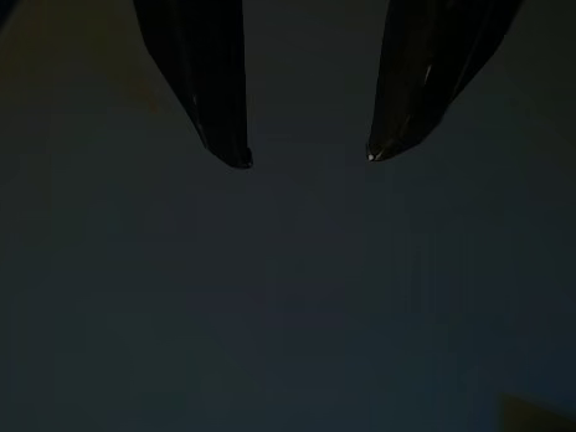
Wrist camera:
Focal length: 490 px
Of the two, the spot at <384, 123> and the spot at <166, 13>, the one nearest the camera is the spot at <166, 13>.
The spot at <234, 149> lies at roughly 0.101 m from the camera.
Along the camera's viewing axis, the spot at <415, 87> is 0.085 m out.
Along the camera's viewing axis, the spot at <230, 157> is 0.104 m out.
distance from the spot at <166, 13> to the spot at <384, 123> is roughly 0.049 m
